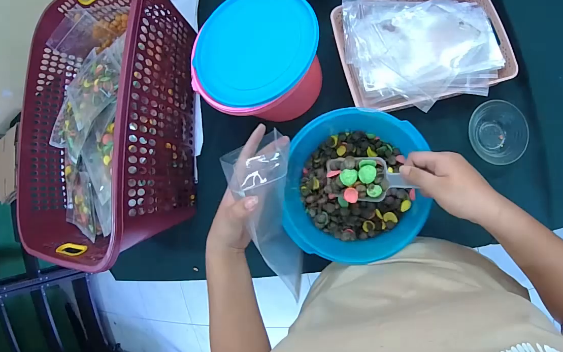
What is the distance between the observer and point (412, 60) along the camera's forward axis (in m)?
0.50

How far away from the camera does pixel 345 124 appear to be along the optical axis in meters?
0.53

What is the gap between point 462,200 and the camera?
11.25 inches

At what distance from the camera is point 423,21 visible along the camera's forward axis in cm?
50.4

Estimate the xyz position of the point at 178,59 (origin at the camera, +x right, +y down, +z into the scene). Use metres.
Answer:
(-0.226, -0.236, 0.597)

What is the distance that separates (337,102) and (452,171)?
0.40m

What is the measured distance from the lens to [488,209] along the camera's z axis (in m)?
0.27

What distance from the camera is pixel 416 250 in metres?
0.39

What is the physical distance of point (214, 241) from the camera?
389mm

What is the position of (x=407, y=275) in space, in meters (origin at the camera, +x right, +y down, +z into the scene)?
(0.143, 0.118, 0.329)

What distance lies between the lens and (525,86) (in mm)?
452

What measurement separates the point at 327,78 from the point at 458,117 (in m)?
0.29

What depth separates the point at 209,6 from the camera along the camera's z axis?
713mm

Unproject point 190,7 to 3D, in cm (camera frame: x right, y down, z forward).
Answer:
(-27.1, -44.2, 73.0)
